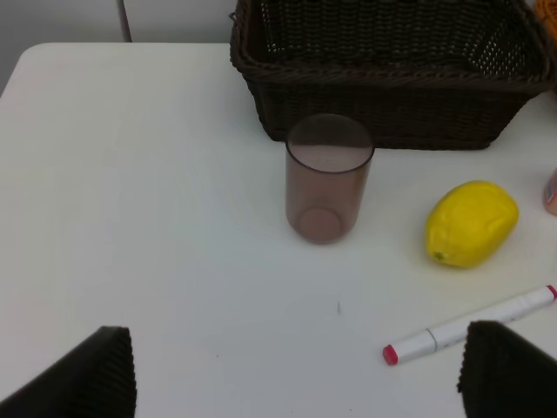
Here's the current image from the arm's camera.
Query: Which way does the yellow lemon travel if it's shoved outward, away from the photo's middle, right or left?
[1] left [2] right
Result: 2
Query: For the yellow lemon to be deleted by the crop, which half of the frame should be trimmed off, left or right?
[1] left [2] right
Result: 2
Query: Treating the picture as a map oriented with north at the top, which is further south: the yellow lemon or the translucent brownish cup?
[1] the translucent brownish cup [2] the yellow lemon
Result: 2
